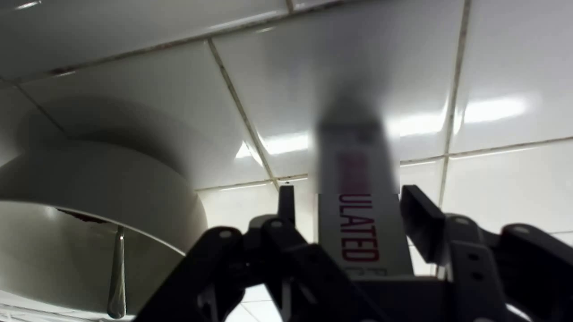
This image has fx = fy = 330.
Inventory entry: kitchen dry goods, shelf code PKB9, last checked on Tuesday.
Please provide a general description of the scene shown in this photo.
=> The photo shows a surface of glossy white tiles with bright reflections and darker grout lines. A pale package with red lettering stands between the black fingers at the bottom of the view. On the left is a large rounded, light-coloured vessel with a slender metal utensil in it.
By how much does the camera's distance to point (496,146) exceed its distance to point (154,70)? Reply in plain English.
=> Point (496,146) is farther from the camera than point (154,70) by 28 millimetres.
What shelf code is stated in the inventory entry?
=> PKB9
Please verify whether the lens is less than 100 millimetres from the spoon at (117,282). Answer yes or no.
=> no
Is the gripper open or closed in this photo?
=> The gripper is open, with its fingers apart.
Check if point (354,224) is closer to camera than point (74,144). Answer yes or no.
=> yes
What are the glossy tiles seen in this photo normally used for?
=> They are normally used to cover walls or floors with a surface that is easy to clean.
